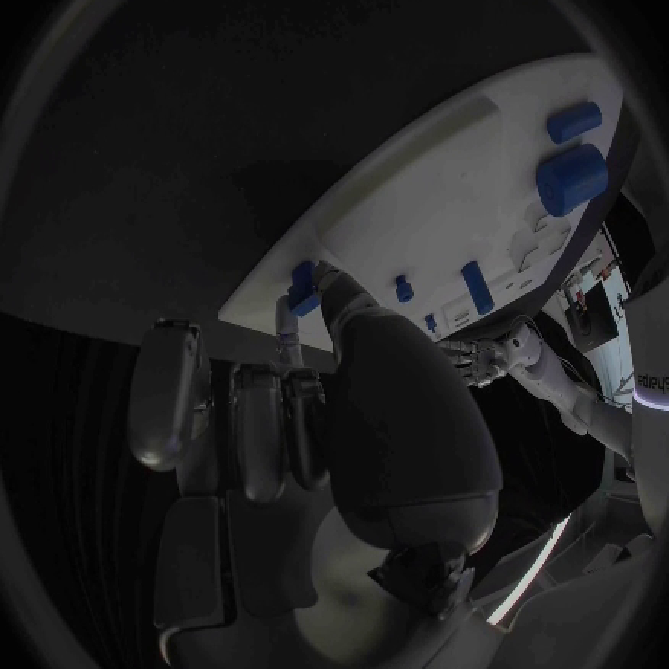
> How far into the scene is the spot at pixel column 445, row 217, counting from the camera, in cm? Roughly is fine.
11 cm or so.
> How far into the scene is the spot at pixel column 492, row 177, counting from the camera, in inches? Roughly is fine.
It's roughly 3 in from the lens.
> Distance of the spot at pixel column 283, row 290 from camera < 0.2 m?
yes
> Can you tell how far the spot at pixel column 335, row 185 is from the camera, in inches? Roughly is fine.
Its depth is about 4 in.
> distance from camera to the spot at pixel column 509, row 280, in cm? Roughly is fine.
Close to 22 cm.
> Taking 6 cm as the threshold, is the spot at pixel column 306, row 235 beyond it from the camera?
yes
